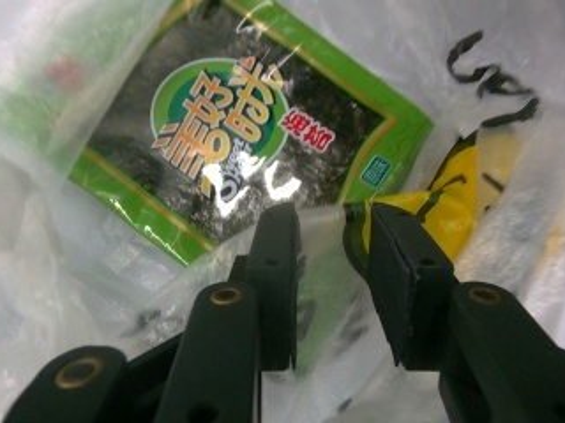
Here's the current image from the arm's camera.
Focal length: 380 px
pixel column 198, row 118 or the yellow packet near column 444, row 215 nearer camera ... the yellow packet near column 444, row 215
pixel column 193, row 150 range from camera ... 138 millimetres
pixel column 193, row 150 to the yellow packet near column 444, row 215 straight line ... 88 millimetres
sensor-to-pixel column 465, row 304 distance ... 65 millimetres
